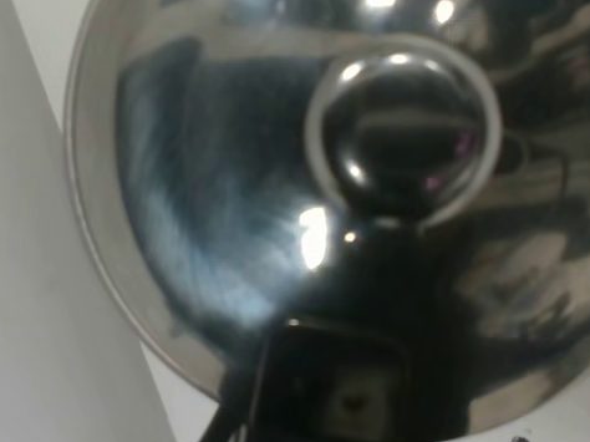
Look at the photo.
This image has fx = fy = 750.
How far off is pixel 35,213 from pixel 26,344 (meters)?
roughly 0.063m
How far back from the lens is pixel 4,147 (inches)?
Roughly 14.0in from the viewpoint.
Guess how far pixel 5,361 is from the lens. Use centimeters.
Close to 35.5cm.
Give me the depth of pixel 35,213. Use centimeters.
Roughly 36.1cm.
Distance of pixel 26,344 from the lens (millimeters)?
364mm or so.
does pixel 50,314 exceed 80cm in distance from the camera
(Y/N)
N.
